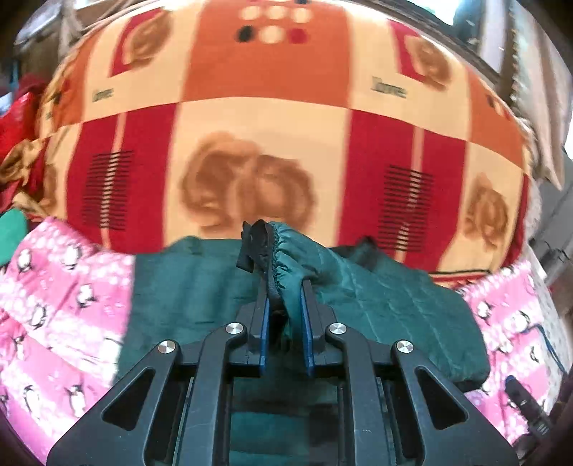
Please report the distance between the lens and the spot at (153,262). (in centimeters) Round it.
24 cm
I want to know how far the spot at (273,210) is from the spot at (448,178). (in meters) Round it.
0.33 m
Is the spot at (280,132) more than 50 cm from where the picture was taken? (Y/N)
N
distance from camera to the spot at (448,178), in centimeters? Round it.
32 cm
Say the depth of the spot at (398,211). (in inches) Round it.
13 in
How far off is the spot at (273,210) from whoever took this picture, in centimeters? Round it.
31 cm
